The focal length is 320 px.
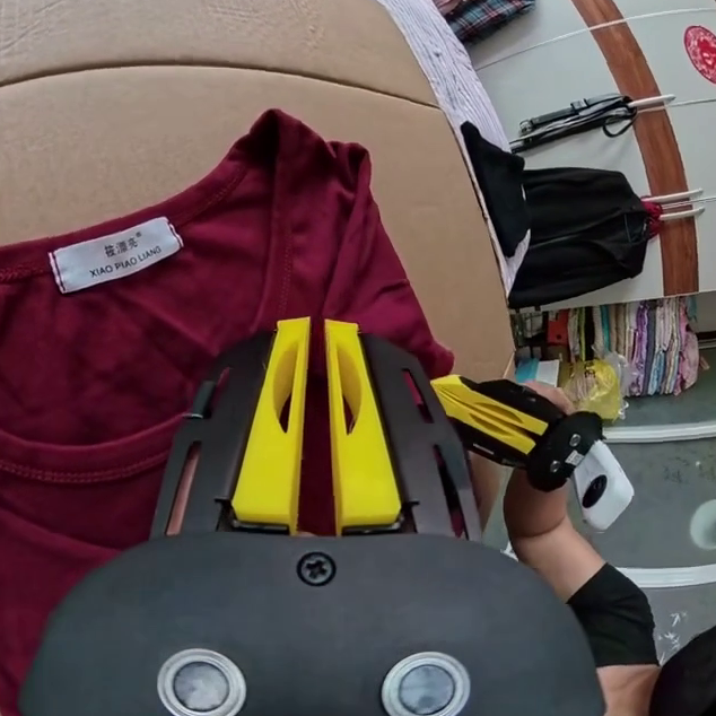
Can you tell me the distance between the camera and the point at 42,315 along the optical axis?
0.461 feet

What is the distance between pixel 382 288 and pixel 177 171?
0.896 feet

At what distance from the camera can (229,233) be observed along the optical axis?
25.3cm

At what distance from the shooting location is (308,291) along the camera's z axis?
32.0 centimetres

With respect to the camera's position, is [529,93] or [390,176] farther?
[529,93]

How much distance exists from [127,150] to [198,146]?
2.77 inches

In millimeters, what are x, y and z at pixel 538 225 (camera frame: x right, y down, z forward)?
(1506, -1022, 2260)

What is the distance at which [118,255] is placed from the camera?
173mm

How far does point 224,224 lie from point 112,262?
10.8cm

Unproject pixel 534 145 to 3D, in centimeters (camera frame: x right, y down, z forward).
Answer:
(158.2, -172.1, 212.5)

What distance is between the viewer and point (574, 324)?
295.2 centimetres

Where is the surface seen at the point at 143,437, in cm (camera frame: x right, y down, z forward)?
(-15.0, 6.1, 19.2)

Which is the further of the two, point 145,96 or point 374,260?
point 374,260

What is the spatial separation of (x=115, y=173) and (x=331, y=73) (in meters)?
0.398

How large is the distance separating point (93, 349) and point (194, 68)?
0.304 metres

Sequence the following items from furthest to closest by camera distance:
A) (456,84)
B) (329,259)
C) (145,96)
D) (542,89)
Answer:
1. (542,89)
2. (456,84)
3. (329,259)
4. (145,96)

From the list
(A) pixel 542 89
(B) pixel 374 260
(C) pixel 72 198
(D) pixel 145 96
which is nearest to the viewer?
(C) pixel 72 198

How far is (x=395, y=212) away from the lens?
47.9 cm

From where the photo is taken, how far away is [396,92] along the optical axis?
533mm

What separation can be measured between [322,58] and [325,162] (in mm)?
245

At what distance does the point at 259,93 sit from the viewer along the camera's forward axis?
27.8cm

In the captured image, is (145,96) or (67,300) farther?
(145,96)

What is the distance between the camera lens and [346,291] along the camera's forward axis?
35.2 centimetres
